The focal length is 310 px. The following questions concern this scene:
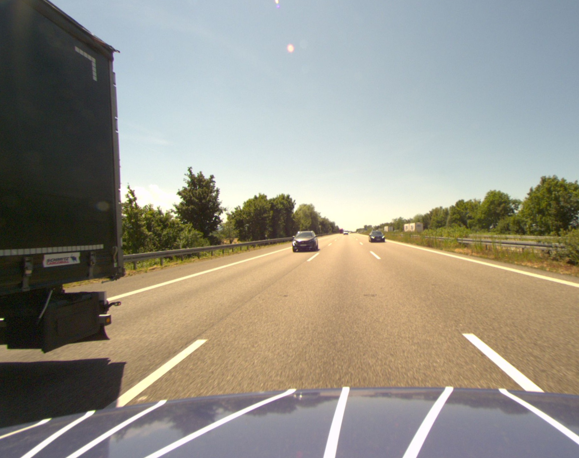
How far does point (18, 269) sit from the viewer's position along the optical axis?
330 cm

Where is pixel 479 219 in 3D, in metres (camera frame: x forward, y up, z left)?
(63.77, 2.16, -43.91)

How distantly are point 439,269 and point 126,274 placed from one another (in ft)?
34.2

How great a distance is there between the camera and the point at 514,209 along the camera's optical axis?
5808cm

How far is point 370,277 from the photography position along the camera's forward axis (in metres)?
10.2

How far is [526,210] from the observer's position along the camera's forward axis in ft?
149

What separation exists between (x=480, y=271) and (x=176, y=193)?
31309 mm

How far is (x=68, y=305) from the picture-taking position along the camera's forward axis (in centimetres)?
429

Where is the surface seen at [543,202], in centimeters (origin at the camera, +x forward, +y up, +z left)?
(4054, 418, -3884)

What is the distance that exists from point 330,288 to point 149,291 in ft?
18.3

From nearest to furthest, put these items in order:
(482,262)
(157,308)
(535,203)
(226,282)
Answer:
1. (157,308)
2. (226,282)
3. (482,262)
4. (535,203)

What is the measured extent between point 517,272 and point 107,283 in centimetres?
1122

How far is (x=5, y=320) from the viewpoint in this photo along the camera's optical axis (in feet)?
12.3

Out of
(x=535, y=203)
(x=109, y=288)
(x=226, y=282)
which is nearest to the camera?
(x=109, y=288)

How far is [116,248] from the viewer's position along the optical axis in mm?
4512

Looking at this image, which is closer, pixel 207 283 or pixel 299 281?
pixel 299 281

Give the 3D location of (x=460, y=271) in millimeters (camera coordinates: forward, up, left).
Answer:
(10412, -1602, -6388)

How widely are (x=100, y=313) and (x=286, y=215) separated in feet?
185

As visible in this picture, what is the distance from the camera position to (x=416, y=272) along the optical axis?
1074 centimetres

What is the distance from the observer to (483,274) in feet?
31.1

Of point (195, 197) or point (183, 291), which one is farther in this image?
point (195, 197)

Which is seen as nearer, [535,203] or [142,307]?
[142,307]

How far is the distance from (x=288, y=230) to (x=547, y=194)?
154 ft
